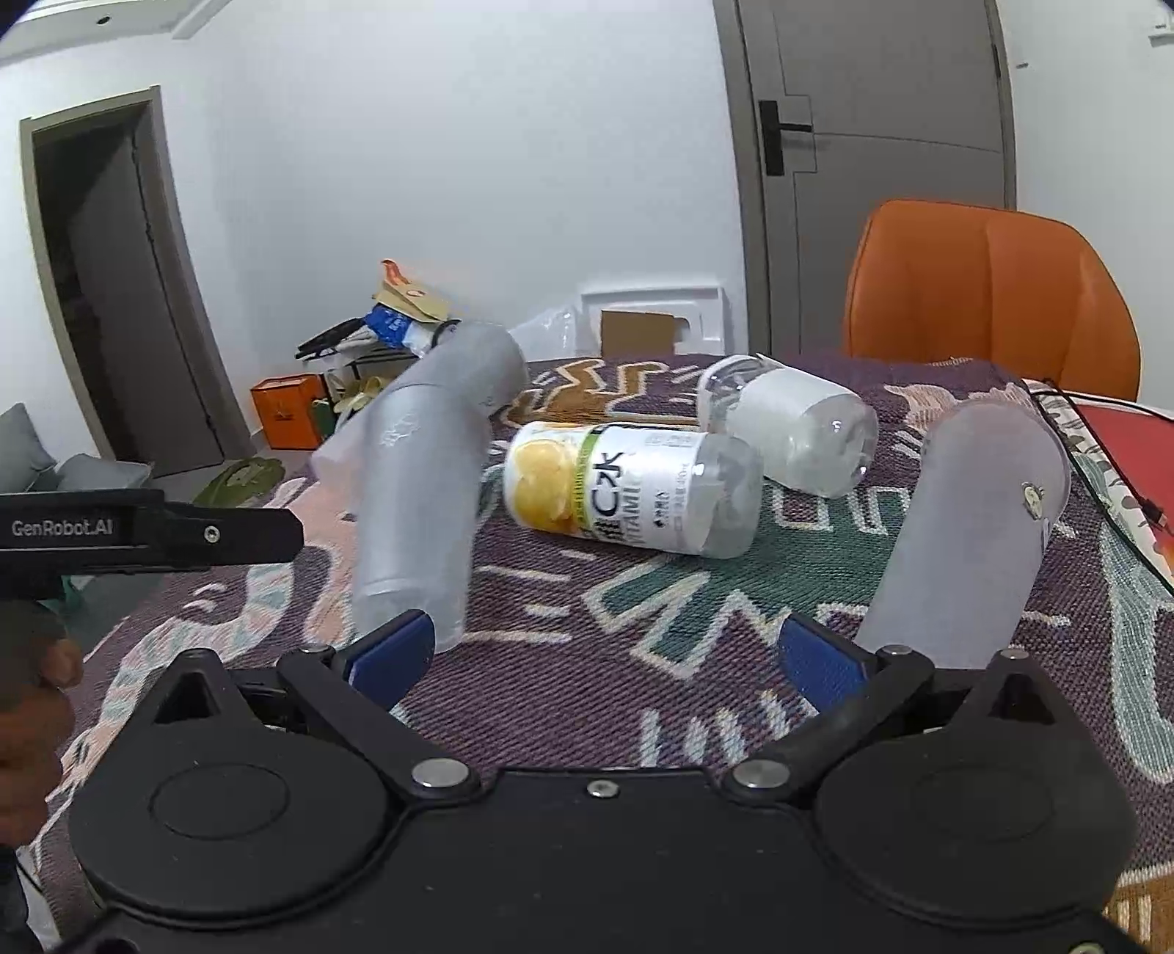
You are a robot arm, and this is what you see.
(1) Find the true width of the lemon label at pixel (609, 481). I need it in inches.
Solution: roughly 2.3 inches
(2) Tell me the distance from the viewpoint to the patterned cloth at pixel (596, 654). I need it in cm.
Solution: roughly 23.2 centimetres
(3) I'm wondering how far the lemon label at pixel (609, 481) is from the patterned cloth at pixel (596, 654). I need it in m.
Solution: roughly 0.081 metres
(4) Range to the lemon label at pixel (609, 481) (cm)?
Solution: roughly 26.0 centimetres
